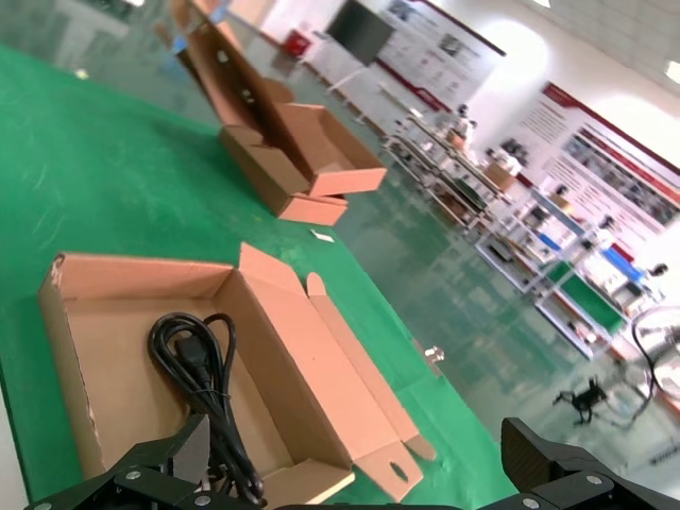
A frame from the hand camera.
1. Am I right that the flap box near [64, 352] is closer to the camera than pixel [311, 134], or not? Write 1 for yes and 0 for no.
1
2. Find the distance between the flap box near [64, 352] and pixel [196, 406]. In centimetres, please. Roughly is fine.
10 cm or so.
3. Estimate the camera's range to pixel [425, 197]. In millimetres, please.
Its depth is about 5283 mm.
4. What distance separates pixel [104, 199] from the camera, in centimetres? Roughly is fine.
Maybe 50 cm.
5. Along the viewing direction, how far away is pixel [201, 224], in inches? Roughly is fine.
About 23 in.
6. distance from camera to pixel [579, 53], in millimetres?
Maybe 4857 mm.
